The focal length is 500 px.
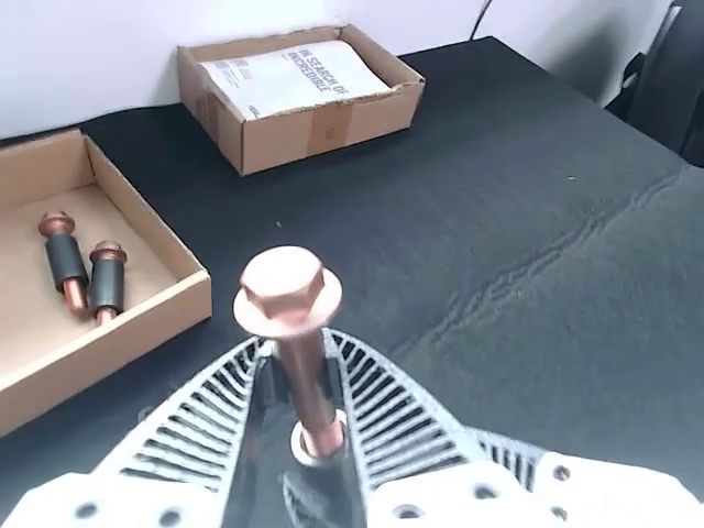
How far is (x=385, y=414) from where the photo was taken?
9.6 centimetres

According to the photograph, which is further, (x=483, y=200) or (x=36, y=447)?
(x=483, y=200)

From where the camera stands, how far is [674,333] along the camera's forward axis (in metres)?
0.384

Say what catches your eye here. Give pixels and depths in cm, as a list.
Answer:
- copper hex-head bolt [289, 295]: 9.6 cm

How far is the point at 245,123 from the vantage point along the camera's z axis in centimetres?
35.2

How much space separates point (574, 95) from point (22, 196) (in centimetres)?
58.0

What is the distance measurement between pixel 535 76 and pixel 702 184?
0.722ft

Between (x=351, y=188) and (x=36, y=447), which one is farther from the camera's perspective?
(x=351, y=188)

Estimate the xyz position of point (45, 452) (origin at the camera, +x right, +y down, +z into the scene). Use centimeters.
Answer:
(-13.9, 9.2, 23.5)

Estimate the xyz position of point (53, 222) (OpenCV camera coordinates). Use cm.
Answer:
(-17.1, -2.1, 29.8)

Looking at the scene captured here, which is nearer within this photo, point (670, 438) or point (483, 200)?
point (670, 438)

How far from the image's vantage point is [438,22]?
0.585 m

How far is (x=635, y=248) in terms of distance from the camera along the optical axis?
1.448ft

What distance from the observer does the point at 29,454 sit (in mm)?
233

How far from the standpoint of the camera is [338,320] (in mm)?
321

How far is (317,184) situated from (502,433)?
225 millimetres

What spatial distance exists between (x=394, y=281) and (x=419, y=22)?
1.170 ft

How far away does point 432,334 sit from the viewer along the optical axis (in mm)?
331
